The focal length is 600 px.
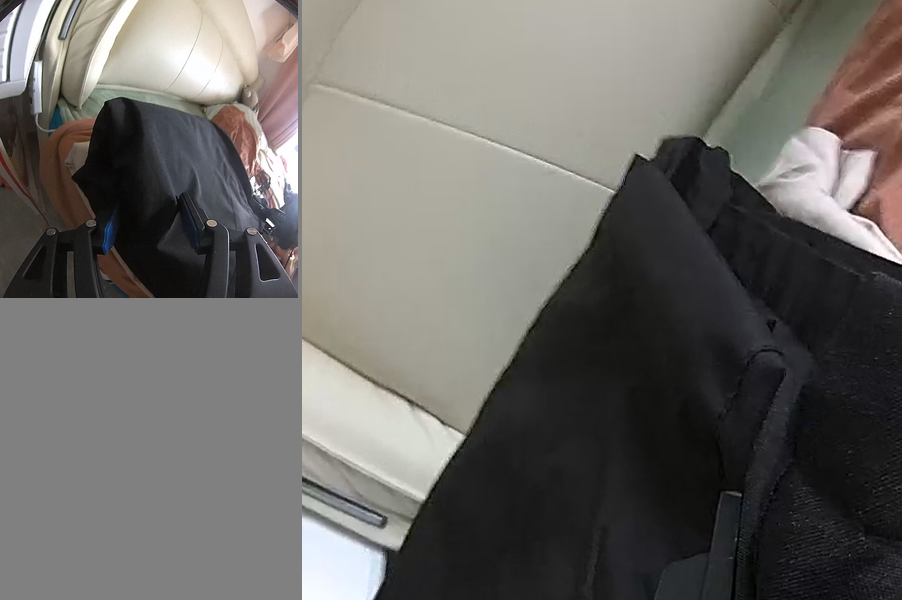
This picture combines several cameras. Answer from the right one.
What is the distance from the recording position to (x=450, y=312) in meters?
0.524

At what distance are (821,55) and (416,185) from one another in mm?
383

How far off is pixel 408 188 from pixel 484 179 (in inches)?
2.80

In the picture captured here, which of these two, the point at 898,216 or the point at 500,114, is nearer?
the point at 898,216

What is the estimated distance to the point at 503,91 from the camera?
19.63 inches

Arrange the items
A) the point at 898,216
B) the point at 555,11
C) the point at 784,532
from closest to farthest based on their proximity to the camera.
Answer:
the point at 784,532, the point at 898,216, the point at 555,11

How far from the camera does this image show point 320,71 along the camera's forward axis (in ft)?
1.725

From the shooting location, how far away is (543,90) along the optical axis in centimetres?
50.0

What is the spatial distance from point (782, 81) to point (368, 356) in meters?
0.468

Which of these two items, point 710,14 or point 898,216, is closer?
point 898,216

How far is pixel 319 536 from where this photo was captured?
51.5cm

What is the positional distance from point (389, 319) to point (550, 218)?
0.171 meters

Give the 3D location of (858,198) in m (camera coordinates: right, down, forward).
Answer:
(0.140, -0.059, 0.310)

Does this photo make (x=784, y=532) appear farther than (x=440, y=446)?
No

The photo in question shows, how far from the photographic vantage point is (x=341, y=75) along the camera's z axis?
0.517m

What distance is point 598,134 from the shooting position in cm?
51.1

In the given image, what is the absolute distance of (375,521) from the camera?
52.4 cm

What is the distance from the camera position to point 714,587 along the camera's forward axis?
86mm

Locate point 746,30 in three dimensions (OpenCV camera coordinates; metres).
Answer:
(0.124, -0.262, 0.528)

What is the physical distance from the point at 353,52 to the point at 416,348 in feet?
0.951

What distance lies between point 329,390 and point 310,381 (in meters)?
0.021

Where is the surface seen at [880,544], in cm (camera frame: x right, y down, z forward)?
(3.9, 3.5, 7.4)

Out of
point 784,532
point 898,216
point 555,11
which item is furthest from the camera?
point 555,11
